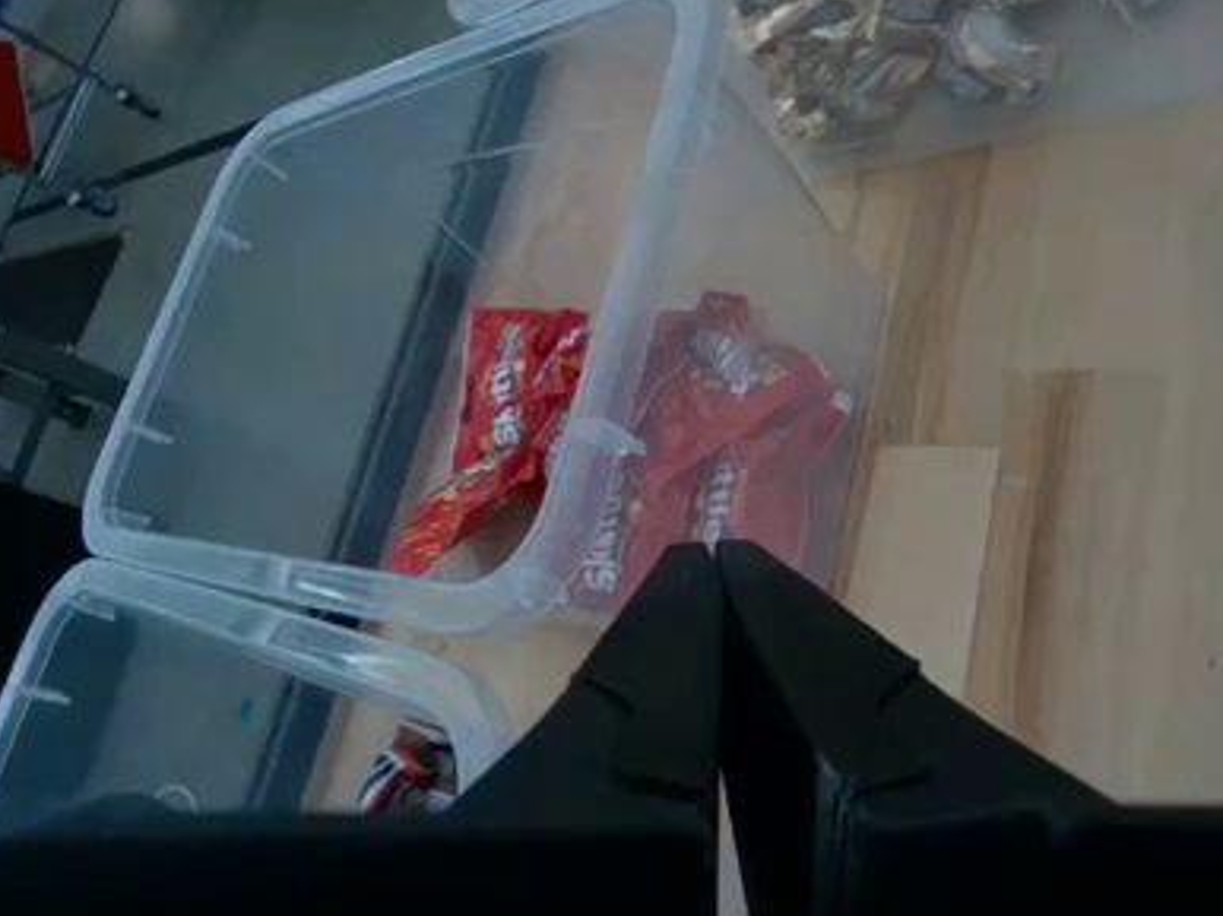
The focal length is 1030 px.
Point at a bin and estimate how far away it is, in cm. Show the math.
Location: (473, 141)
Edges: (140, 366), (851, 255)
Apparent size = √((851 - 140)² + (366 - 255)²) = 720 px
Actual size ≈ 26.7 cm
Distance = focal length × actual size / apparent size = 1030 × 26.7 / 720 = 38.2 cm
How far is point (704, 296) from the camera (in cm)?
28.2
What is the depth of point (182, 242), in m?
3.024
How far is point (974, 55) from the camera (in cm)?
38.8
